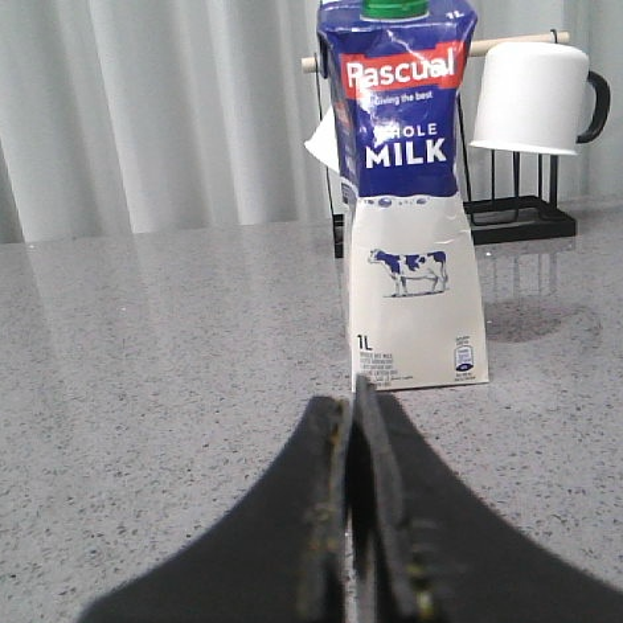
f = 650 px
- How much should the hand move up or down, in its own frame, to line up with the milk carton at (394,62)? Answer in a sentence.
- The TCP, moving up or down in gripper coordinates to center on the milk carton at (394,62), needs to go 0.06 meters up.
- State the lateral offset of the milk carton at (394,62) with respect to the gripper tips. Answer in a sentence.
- The lateral offset of the milk carton at (394,62) from the gripper fingertips is 0.02 meters to the right.
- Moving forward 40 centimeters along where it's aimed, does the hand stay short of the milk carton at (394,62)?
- No
